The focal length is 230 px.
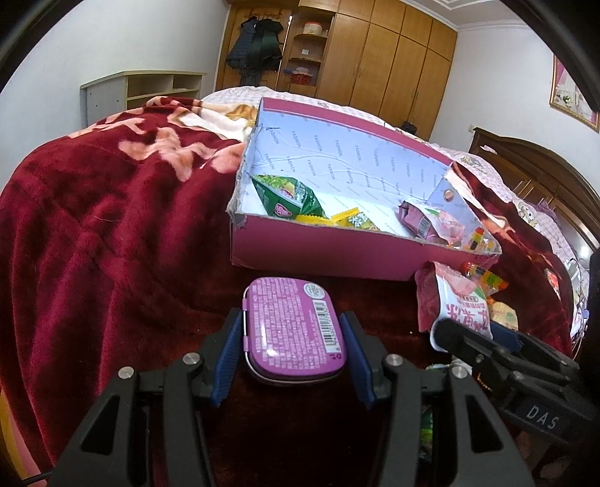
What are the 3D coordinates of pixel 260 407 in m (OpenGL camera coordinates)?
(-0.014, -0.068, -0.087)

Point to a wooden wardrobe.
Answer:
[394,56]

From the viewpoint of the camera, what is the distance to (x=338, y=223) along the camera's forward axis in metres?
0.20

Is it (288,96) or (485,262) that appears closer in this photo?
(485,262)

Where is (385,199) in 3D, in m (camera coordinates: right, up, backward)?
(0.126, 0.076, -0.281)

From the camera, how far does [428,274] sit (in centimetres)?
14.9

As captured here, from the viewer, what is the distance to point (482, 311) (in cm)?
11.7

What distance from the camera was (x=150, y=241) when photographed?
137 mm

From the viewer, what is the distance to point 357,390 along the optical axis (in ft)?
0.25

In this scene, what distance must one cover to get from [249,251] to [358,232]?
6.9 centimetres

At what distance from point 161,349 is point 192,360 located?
37 mm

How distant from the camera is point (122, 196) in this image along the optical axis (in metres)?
0.18

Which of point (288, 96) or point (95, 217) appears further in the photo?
point (288, 96)

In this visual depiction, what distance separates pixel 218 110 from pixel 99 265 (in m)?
0.59

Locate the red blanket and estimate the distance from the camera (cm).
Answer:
(94, 225), 13.5 cm

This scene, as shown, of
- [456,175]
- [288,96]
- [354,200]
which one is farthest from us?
[288,96]

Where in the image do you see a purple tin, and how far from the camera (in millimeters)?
(294,330), 99 millimeters

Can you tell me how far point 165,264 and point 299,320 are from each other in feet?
0.31

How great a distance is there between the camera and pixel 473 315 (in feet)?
0.38

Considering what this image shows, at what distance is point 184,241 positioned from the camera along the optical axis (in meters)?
0.15
